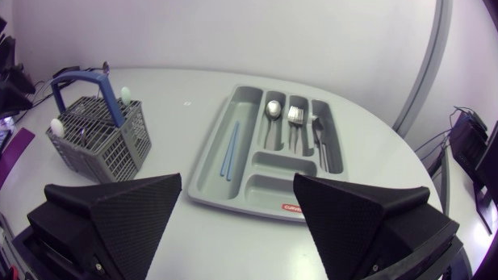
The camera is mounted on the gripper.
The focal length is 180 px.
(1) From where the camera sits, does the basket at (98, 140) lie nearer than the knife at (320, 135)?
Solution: yes
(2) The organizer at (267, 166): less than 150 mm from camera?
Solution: no
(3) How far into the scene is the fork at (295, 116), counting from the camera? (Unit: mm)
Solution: 498 mm
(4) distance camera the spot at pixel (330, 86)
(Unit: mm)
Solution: 715 mm
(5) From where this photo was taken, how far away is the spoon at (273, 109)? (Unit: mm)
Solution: 494 mm
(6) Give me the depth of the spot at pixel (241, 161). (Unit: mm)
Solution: 379 mm
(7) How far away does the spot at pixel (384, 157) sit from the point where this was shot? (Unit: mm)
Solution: 430 mm
